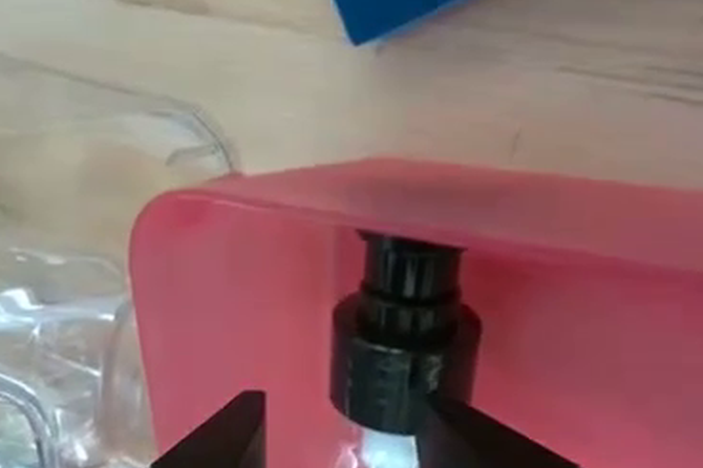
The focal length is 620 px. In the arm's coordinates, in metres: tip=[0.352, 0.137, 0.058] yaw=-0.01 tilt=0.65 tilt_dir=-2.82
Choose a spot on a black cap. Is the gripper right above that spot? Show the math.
Black cap: pixel (396, 339)
Where the gripper would land: (362, 406)
Error right in the picture ≈ 0.003 m
Error up in the picture ≈ 0.013 m
Picture right, in the arm's axes = (cos(yaw), sin(yaw)) = (cos(-0.01), sin(-0.01)) = (1.000, -0.010)
Picture up, in the arm's axes = (-sin(yaw), cos(yaw)) = (0.010, 1.000)
Move = error right × picture right + error up × picture up = 0.003 × (1.000, -0.010) + 0.013 × (0.010, 1.000) = (0.003, 0.013) m
New position = tip + move = (0.352, 0.137) + (0.003, 0.013) = (0.355, 0.150) m
Distance to move = √(0.003² + 0.013²) = 0.013 m
Lined up (within 0.02 m)? 0.013 < 0.02, so yes
